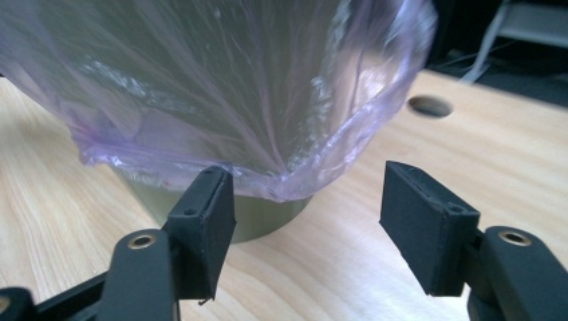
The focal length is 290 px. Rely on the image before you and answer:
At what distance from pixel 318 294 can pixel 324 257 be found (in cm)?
2.7

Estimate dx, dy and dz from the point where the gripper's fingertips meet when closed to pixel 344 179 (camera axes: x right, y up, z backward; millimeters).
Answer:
(47, -11, -151)

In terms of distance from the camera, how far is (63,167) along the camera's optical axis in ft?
0.95

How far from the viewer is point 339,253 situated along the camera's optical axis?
21.0cm

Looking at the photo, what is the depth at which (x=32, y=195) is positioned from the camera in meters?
0.26

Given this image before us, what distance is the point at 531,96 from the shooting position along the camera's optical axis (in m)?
1.50

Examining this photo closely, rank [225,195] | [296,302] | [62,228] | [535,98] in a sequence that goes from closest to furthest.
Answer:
1. [225,195]
2. [296,302]
3. [62,228]
4. [535,98]

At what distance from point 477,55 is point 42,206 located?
1.98m

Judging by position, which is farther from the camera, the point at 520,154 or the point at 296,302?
the point at 520,154

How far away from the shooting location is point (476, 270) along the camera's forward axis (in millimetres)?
66

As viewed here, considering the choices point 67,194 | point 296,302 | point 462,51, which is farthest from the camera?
point 462,51

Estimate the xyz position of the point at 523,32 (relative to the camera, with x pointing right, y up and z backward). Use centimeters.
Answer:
(120.3, 64.2, -145.3)

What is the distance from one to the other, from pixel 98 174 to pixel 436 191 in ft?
0.98

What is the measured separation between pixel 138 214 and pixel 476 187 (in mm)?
288

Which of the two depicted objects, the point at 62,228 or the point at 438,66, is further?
the point at 438,66

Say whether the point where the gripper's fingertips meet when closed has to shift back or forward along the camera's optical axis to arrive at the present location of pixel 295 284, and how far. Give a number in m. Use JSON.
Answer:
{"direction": "forward", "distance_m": 0.082}

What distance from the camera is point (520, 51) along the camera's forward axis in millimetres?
1670

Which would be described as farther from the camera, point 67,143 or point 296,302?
point 67,143

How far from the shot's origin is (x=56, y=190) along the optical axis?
0.879 ft

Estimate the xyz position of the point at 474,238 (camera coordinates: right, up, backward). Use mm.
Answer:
(46, -19, -70)

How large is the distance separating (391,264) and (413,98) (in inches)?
9.30

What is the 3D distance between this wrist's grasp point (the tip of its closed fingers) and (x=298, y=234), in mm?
121

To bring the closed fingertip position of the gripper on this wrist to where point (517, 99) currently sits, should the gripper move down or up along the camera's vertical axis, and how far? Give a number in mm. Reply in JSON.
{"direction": "up", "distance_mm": 81}

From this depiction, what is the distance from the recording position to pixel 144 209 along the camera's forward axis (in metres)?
0.25

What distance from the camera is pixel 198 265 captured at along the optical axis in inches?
2.81

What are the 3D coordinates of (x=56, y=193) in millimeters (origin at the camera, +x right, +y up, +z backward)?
(-208, -30, -265)

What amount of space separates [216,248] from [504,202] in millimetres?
256
